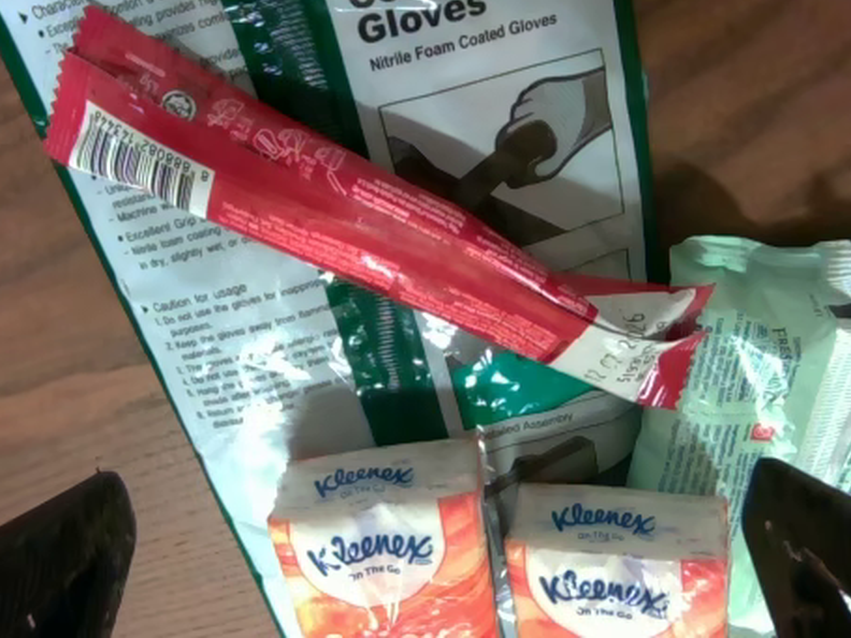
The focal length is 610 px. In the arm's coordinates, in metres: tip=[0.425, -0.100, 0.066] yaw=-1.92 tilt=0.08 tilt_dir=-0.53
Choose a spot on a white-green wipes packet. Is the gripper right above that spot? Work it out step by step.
White-green wipes packet: at (850, 322)
Spot straight below the gripper: (424, 353)
Error right in the image ≈ 0.099 m
Error up in the image ≈ 0.013 m
Image right, in the arm's axes = (cos(yaw), sin(yaw)) = (cos(-1.92), sin(-1.92)) = (-0.342, -0.940)
Image up, in the arm's axes = (-sin(yaw), cos(yaw)) = (0.940, -0.342)
Move = error right × image right + error up × image up = 0.099 × (-0.342, -0.940) + 0.013 × (0.940, -0.342) = (-0.022, -0.098) m
Target = tip + move = (0.425, -0.100) + (-0.022, -0.098) = (0.403, -0.198) m
Distance to move = √((-0.022)² + (-0.098)²) = 0.100 m
Lined up (within 0.02 m)? 0.100 ≥ 0.02, so no
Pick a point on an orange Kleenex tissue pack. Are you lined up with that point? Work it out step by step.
Orange Kleenex tissue pack: at (376, 519)
Spot straight below the gripper: (424, 353)
Error right in the image ≈ -0.012 m
Error up in the image ≈ -0.032 m
Image right, in the arm's axes = (cos(yaw), sin(yaw)) = (cos(-1.92), sin(-1.92)) = (-0.342, -0.940)
Image up, in the arm's axes = (-sin(yaw), cos(yaw)) = (0.940, -0.342)
Move = error right × image right + error up × image up = -0.012 × (-0.342, -0.940) + (-0.032) × (0.940, -0.342) = (-0.026, 0.022) m
Target = tip + move = (0.425, -0.100) + (-0.026, 0.022) = (0.399, -0.078) m
Distance to move = √((-0.026)² + 0.022²) = 0.034 m
Lined up (within 0.02 m)? 0.034 ≥ 0.02, so no
